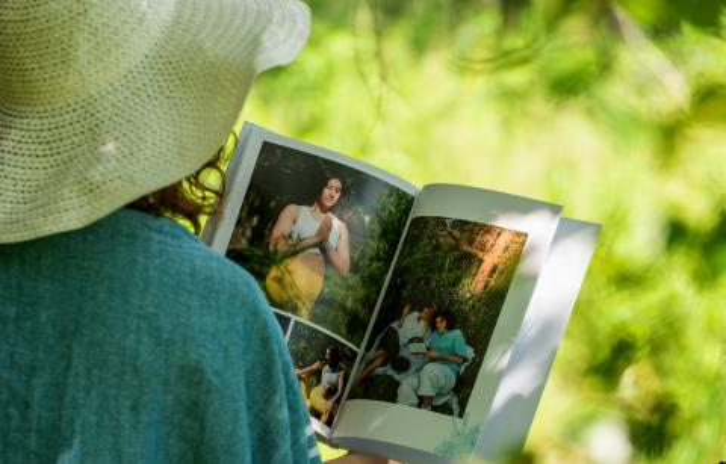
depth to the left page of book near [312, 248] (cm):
172.7
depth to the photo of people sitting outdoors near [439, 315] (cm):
168.0
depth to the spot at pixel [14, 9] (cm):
134.1
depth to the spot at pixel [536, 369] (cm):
166.8
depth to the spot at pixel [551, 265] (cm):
168.8
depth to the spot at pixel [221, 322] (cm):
141.7
